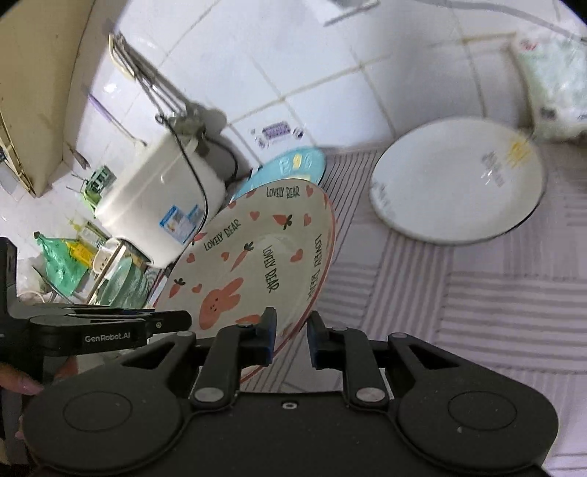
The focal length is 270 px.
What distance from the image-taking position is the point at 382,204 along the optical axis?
0.28 metres

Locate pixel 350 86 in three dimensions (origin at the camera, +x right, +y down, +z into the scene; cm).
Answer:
(9.0, -24.6, 32.7)

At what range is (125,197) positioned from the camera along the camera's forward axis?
40.4 cm

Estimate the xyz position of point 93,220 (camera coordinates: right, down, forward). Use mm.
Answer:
(-1215, -226, 1359)

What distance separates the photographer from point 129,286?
1.620 feet

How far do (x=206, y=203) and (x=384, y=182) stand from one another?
350mm

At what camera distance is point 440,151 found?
0.897ft

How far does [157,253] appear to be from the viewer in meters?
0.48

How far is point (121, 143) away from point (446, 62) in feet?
2.94

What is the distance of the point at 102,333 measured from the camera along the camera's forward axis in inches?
5.39

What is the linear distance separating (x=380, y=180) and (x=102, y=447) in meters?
0.32

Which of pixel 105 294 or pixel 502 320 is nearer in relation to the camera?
pixel 502 320

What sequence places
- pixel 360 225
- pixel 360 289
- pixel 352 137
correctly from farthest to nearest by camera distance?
1. pixel 352 137
2. pixel 360 225
3. pixel 360 289

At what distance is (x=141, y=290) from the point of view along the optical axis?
0.52 m

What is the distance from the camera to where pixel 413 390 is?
5.5 centimetres

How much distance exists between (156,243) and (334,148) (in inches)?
14.44

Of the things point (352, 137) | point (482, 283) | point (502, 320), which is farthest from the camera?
point (352, 137)

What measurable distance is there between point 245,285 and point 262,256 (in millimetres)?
26

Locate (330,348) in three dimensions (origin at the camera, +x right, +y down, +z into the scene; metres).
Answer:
(0.015, 0.033, 0.092)

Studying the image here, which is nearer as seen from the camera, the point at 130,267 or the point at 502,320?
the point at 502,320

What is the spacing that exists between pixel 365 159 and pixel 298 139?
151 millimetres

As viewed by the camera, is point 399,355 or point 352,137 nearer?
point 399,355

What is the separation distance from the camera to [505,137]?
8.34 inches
